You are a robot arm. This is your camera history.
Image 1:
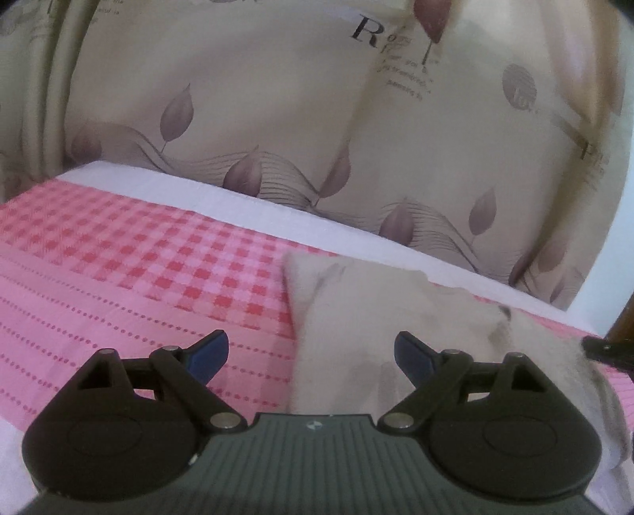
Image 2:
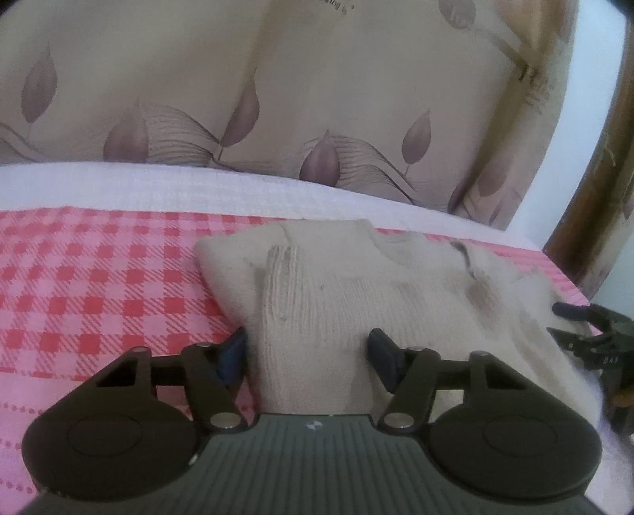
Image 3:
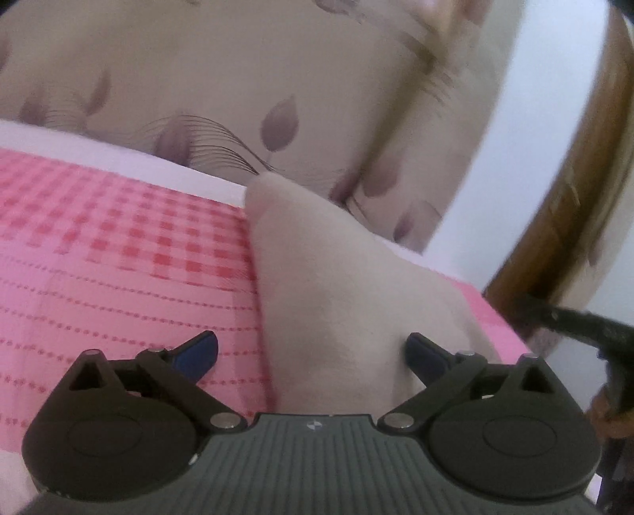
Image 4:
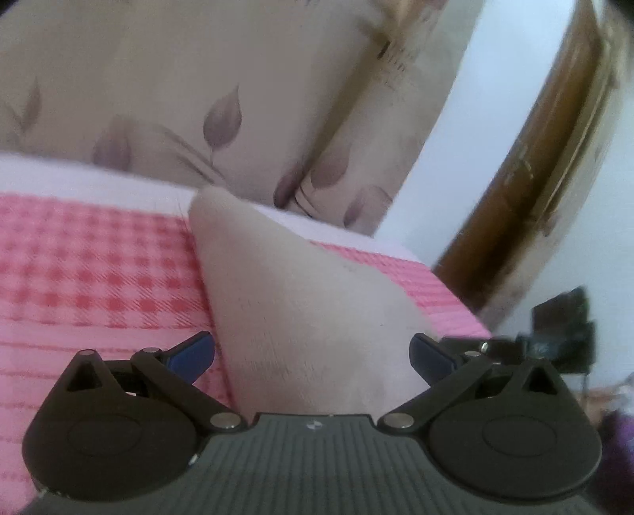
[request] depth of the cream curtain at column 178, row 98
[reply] approximately 300 mm
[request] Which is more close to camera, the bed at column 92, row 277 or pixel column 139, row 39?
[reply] the bed at column 92, row 277
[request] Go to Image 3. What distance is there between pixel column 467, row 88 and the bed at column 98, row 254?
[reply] approximately 573 mm
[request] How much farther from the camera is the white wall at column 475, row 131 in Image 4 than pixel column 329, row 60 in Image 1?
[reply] 282 mm
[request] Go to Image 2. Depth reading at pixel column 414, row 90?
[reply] approximately 338 mm
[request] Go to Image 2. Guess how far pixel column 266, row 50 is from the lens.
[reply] approximately 243 mm
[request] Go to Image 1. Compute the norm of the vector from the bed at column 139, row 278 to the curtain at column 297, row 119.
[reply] approximately 292 mm
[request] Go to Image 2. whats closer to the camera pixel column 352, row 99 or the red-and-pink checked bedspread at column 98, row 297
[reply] the red-and-pink checked bedspread at column 98, row 297
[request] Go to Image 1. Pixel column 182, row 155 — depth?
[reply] approximately 398 mm
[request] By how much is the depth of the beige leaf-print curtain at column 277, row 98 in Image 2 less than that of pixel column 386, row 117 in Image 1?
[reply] 66 mm
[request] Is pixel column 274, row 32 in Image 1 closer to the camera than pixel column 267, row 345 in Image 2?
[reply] no
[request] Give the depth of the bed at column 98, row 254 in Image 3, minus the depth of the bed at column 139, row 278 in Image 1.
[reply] -44 mm
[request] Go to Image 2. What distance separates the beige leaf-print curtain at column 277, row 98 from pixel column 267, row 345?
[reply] approximately 264 mm
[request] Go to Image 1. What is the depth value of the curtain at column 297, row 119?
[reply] approximately 376 mm
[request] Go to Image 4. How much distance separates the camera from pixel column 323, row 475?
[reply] approximately 43 mm
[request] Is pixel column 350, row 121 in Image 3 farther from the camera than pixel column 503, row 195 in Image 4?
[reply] no
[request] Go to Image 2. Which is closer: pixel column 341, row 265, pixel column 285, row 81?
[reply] pixel column 341, row 265
